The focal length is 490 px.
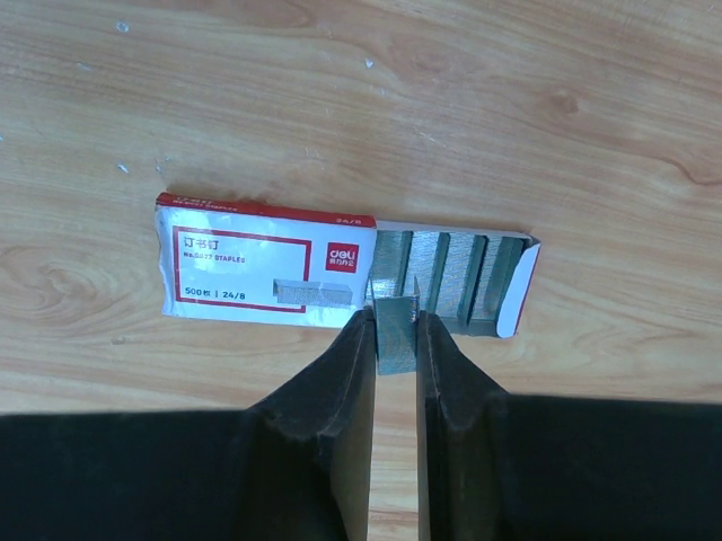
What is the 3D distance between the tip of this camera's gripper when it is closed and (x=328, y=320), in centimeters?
2.4

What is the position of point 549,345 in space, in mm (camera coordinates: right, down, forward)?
(77, 30, 192)

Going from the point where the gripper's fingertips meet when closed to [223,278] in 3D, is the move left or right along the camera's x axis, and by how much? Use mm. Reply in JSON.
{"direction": "left", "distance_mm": 48}

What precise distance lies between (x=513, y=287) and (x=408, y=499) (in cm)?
12.2

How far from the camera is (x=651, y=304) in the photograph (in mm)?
186

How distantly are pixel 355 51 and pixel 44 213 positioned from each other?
111 mm

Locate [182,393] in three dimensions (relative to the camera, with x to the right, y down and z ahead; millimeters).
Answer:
(-69, 48, 193)

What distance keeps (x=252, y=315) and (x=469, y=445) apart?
0.438 ft

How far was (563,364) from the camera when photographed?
0.196m

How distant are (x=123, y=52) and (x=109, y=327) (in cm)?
9.4

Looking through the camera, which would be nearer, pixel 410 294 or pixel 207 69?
pixel 207 69

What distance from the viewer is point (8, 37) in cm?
13.8

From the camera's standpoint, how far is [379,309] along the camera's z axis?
0.492 ft

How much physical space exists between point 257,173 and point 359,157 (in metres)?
0.033

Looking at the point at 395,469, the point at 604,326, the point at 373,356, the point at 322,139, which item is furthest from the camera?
the point at 395,469

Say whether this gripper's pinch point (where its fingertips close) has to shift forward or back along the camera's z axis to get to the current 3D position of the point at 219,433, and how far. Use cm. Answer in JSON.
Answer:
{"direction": "back", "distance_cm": 11.5}

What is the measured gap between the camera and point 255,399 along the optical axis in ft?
0.644

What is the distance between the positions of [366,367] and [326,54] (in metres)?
0.093

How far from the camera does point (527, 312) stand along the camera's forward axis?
18.4cm

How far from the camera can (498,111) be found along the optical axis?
0.495 ft

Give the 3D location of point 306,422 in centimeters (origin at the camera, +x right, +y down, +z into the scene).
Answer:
(-0.8, 2.2, 7.2)

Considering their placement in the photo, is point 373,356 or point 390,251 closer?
point 373,356

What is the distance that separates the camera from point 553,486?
3.0 centimetres

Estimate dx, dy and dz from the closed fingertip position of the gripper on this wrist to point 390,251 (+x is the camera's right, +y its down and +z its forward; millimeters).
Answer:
(6, -23, 12)

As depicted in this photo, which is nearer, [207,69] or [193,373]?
[207,69]

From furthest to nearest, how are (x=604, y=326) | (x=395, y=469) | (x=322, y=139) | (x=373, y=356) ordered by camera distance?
(x=395, y=469)
(x=604, y=326)
(x=322, y=139)
(x=373, y=356)

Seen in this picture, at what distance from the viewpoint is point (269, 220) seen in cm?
15.2
